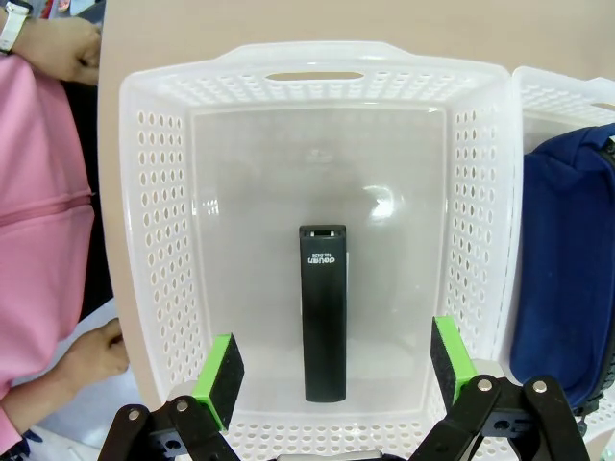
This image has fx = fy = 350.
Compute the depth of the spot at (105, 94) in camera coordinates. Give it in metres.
around 0.233m
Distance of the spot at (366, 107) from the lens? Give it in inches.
around 8.9in
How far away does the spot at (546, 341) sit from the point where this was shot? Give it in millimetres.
around 219mm
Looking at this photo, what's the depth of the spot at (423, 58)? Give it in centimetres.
around 15.3cm
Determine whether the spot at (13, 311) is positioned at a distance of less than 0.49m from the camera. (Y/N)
Y
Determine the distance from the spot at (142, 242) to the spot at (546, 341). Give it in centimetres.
around 29.4cm
